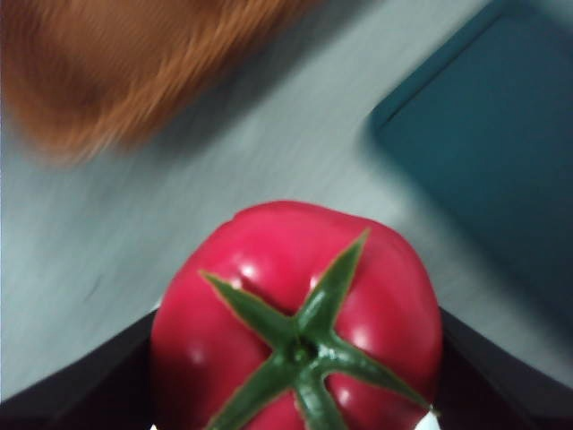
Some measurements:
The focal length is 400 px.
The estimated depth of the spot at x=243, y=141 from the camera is 26.4 centimetres.
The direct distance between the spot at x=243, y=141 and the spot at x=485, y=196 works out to 15.1 centimetres.
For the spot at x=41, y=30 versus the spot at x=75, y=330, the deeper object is the spot at x=41, y=30.
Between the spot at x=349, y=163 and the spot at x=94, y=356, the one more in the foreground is the spot at x=94, y=356.
